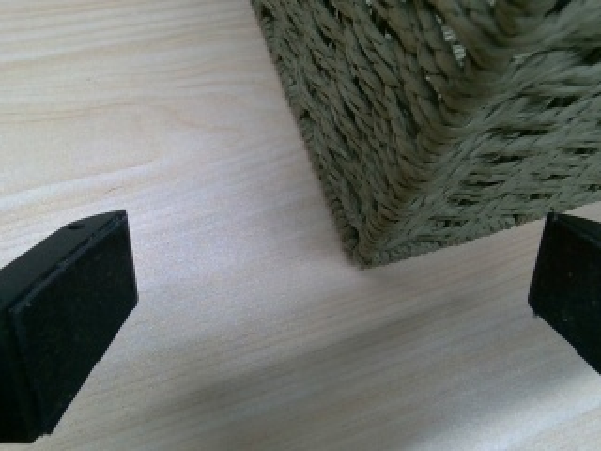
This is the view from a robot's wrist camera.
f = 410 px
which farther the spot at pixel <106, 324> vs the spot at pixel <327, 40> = spot at pixel <327, 40>
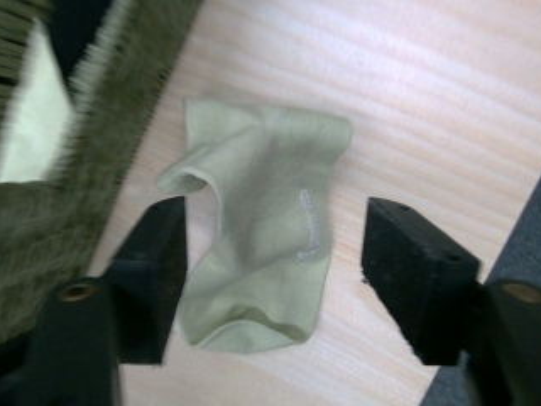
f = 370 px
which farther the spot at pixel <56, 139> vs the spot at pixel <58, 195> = spot at pixel <56, 139>
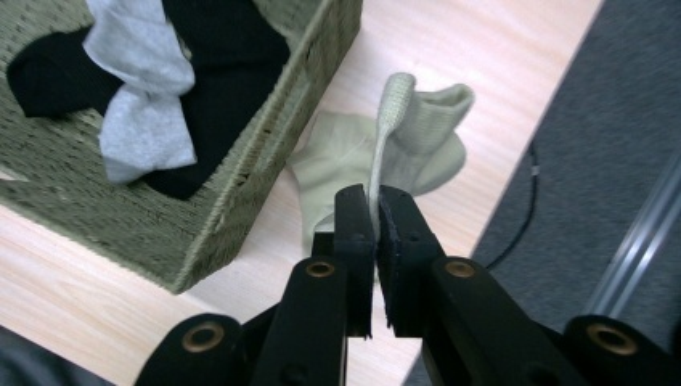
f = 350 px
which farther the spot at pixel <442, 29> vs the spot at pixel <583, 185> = spot at pixel <583, 185>
